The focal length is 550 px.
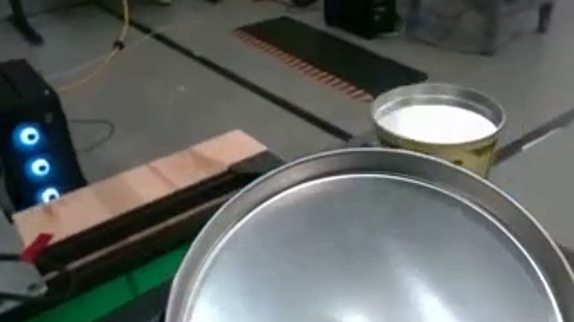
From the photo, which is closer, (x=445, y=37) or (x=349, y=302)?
(x=349, y=302)

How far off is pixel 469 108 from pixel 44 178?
1.912m

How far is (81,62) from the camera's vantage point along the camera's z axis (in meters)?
3.466

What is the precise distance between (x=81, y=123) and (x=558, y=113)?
7.481ft

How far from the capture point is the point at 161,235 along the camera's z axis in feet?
1.915

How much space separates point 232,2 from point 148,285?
3.913 m

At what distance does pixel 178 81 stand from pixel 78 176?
122.3 cm

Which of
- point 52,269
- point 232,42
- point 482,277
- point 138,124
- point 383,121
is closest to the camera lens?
point 482,277

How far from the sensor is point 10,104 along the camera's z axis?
71.92 inches

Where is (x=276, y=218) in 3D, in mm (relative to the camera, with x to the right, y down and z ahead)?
(-2, 11, 104)

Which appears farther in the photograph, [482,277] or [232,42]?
[232,42]

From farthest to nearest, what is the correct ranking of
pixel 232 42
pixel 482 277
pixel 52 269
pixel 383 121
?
pixel 232 42 → pixel 52 269 → pixel 383 121 → pixel 482 277

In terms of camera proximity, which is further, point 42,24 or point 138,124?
point 42,24

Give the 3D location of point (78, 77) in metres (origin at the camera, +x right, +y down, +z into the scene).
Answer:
(-1.185, -0.466, 3.289)

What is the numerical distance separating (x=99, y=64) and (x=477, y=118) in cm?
343.7

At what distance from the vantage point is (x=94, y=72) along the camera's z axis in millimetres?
3320

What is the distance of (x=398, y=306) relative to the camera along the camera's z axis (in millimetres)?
96

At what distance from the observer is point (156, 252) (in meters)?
0.566

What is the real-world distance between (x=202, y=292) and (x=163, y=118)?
2748 mm

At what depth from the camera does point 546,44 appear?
3.185m

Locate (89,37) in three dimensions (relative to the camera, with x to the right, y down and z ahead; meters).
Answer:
(-1.306, -0.813, 3.859)

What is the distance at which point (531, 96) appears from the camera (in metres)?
2.649

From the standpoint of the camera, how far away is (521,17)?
3.433 meters
